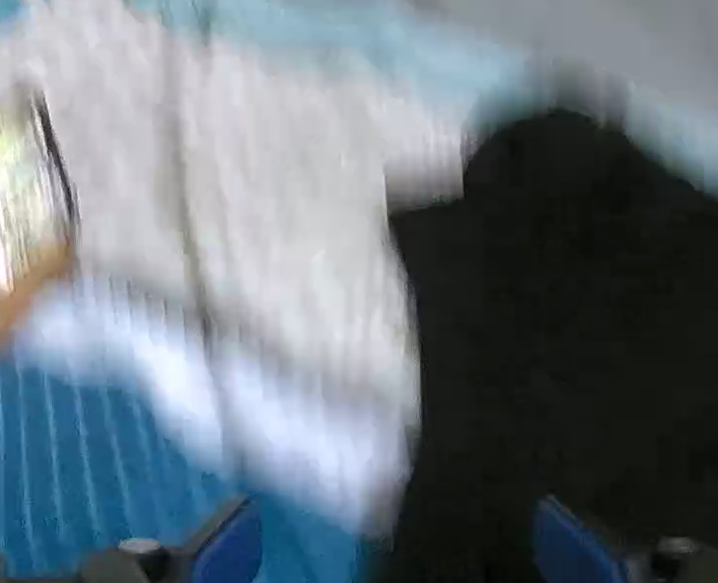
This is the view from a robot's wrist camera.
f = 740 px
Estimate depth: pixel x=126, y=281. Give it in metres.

I'd say 0.309 metres.

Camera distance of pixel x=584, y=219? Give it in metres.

Looks like 0.357 metres.

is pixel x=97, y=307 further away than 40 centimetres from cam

no

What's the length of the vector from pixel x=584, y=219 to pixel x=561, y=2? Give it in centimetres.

Looks like 31.4 centimetres.

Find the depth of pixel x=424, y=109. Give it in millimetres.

About 451 millimetres.

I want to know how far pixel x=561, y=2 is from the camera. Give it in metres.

Close to 0.581 metres.

